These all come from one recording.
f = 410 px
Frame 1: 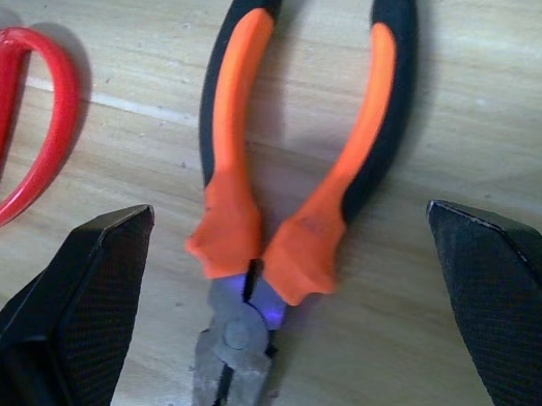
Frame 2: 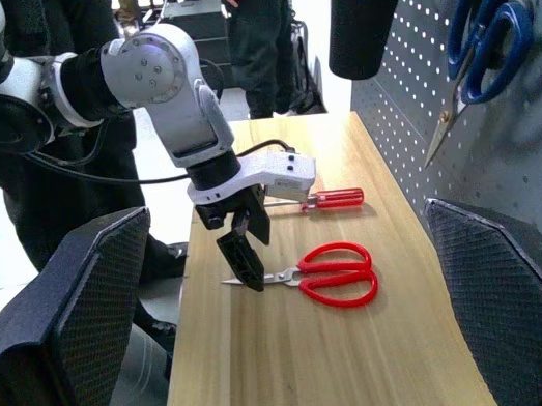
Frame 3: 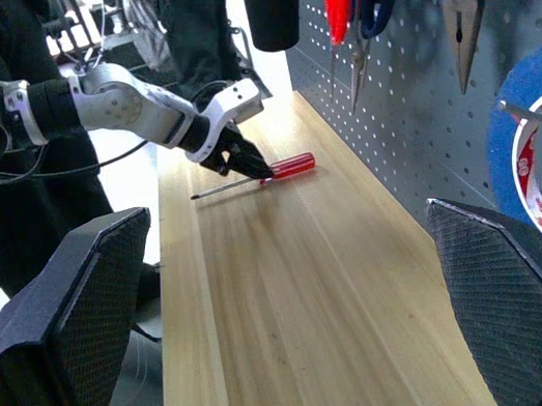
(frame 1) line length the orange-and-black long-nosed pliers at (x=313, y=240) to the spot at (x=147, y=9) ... 10.2 centimeters
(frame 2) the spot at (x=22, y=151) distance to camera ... 34.6 centimeters
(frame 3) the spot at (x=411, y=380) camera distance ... 31.8 centimeters
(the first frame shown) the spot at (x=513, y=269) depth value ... 7.1 centimeters
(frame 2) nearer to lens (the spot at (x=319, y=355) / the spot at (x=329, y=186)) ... the spot at (x=319, y=355)
